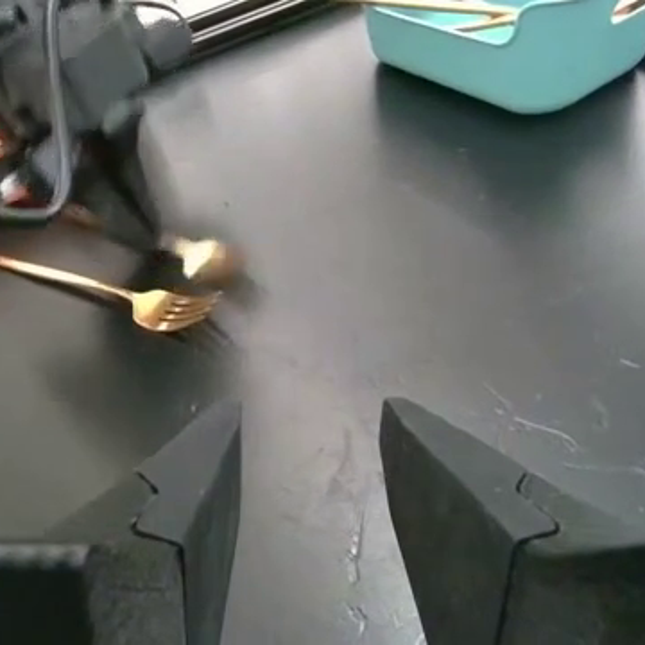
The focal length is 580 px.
what move, relative to the hand itself, reaches the teal bin at (527, 65)
Answer in metres.
Answer:
Right: 0.159m, up: 0.081m and forward: 0.300m
what depth is the gold fork at (165, 312) at
Answer in metres.
Answer:
0.323m
Gripper needs to go left or right to reach the gold fork at (165, 312)?
Answer:
Left
